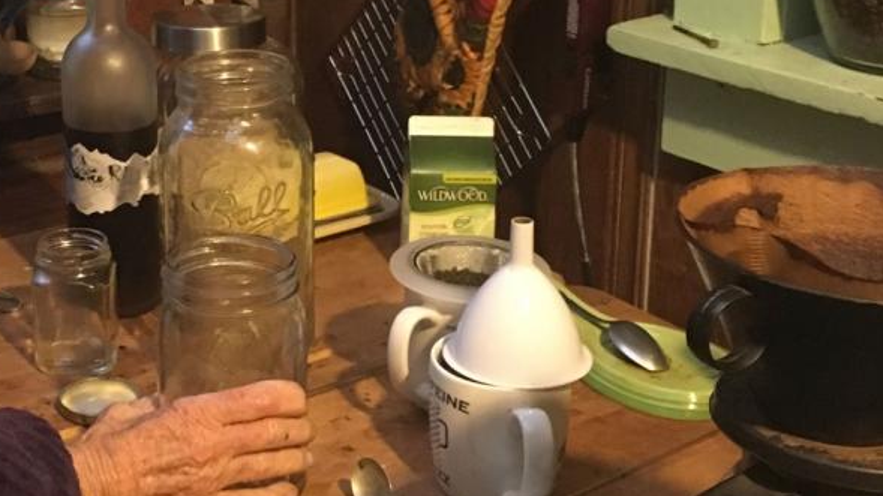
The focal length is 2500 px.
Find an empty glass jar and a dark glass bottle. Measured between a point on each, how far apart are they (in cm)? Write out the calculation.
Empty glass jar: pixel (239, 158), depth: about 176.6 cm
Dark glass bottle: pixel (110, 93), depth: about 183.2 cm
Offset in the image plane: about 10.4 cm
Depth offset = 183.2 - 176.6 = 6.6 cm
Total distance = sqrt(offset in the image plane^2 + depth offset^2) = sqrt(10.4^2 + 6.6^2) = 12.3 cm
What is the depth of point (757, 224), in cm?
131.9
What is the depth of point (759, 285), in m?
1.266
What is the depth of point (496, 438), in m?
1.558
